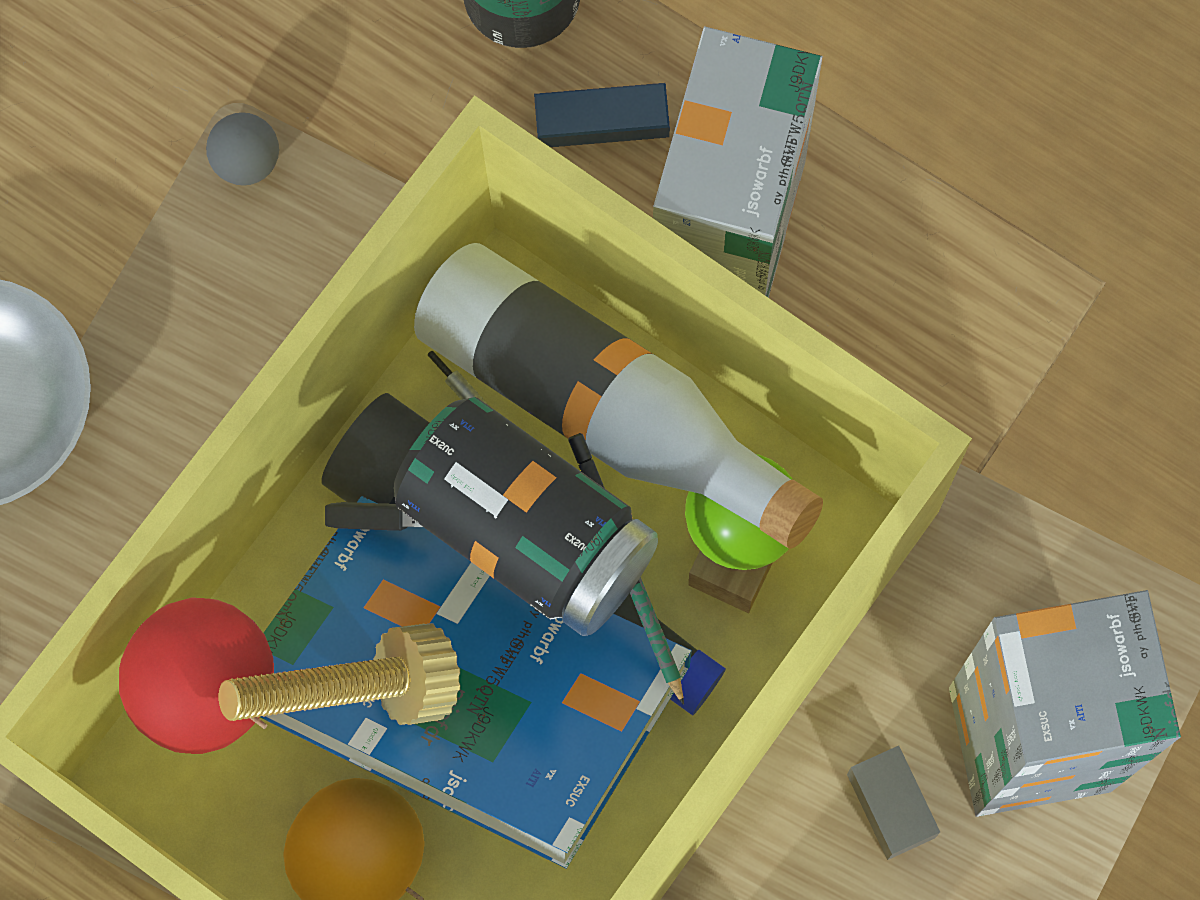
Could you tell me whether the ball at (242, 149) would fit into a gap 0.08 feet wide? nope
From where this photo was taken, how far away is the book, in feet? 4.9 feet
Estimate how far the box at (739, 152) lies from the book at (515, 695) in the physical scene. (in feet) 1.0 feet
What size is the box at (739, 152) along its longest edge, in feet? 0.4 feet
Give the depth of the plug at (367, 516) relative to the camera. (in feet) 5.0 feet
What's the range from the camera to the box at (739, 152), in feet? 4.9 feet
